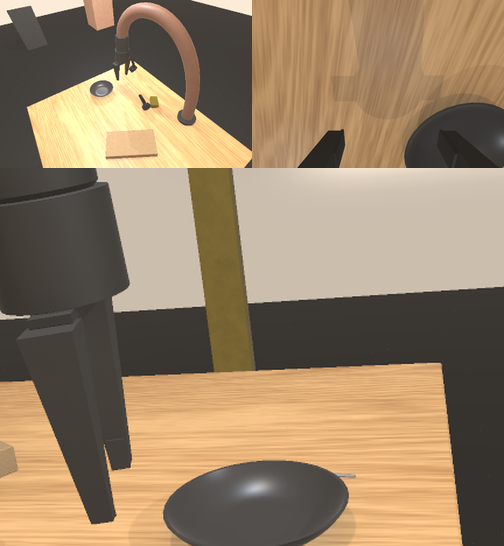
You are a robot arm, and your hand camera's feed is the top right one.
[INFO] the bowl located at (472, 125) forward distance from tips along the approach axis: 9.8 cm
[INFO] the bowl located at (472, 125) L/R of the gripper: Right
